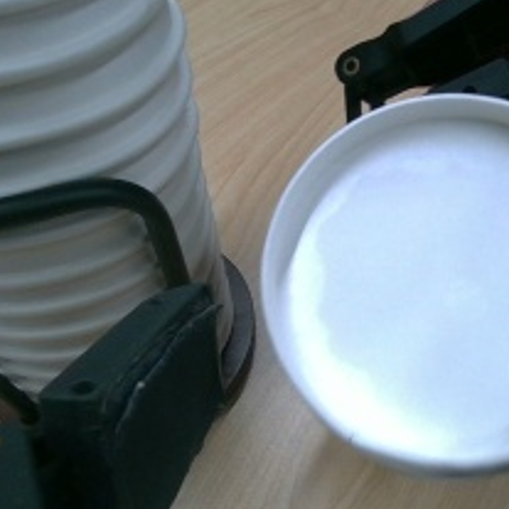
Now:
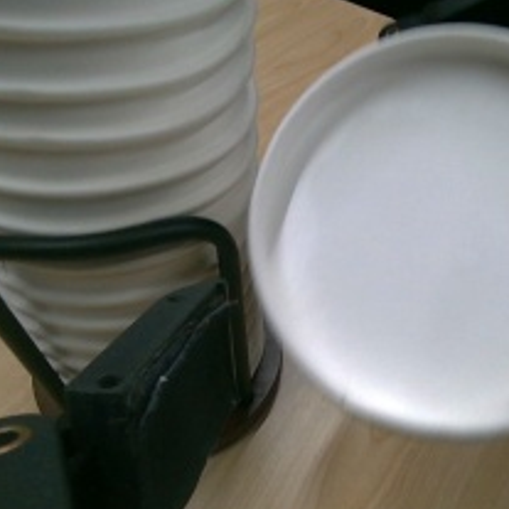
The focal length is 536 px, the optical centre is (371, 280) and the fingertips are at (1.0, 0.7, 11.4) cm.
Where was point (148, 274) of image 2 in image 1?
[64, 248]
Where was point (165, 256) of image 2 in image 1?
[82, 227]
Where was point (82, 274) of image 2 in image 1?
out of view
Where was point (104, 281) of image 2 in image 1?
[11, 258]
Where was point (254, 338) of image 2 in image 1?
[222, 316]
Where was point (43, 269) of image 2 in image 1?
out of view
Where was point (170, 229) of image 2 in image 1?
[82, 194]
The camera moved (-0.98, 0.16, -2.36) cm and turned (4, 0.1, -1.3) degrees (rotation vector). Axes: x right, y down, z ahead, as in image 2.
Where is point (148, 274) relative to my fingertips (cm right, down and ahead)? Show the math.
Match in image 1: (64, 248)
Lens distortion: small
With the camera's turn undone = (64, 248) rotated by (-4, -0.1, 1.3) degrees = (64, 278)
Parallax in x = 64 - 148 = -84 px
Pixels from centre = 64 - 371 = -307 px
Depth = (focal length * move right - pixels from centre * move ahead) / parallax = (536 * (-0.98) - (-307) * (-2.36)) / (-84) = (-525.28 - 724.52) / (-84) = -1249.8 / (-84) = 14.9 cm
Right of the camera = (x - centre x) * depth / focal length = (148 - 371) * 14.9 / 536 = -6.2 cm
Down from the camera = (y - centre y) * depth / focal length = (274 - 280) * 14.9 / 536 = -0.2 cm
From the fingertips = (right, down, depth) - fingertips = (-6.2, -0.2, 14.9) - (1.0, 0.7, 11.4) = (-7.2, -0.9, 3.5) cm
Would the fingertips close on that exact spot? no
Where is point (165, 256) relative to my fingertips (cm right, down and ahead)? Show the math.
Match in image 1: (82, 227)
Lens distortion: small
With the camera's turn undone = (82, 227) rotated by (-4, -0.1, 1.3) degrees = (83, 258)
Parallax in x = 83 - 165 = -82 px
Pixels from centre = 83 - 371 = -288 px
Depth = (focal length * move right - pixels from centre * move ahead) / parallax = (536 * (-0.98) - (-288) * (-2.36)) / (-82) = (-525.28 - 679.68) / (-82) = -1204.96 / (-82) = 14.7 cm
Right of the camera = (x - centre x) * depth / focal length = (165 - 371) * 14.7 / 536 = -5.6 cm
Down from the camera = (y - centre y) * depth / focal length = (256 - 280) * 14.7 / 536 = -0.7 cm
From the fingertips = (right, down, depth) - fingertips = (-5.6, -0.7, 14.7) - (1.0, 0.7, 11.4) = (-6.6, -1.4, 3.3) cm
Would the fingertips close on that exact spot? no
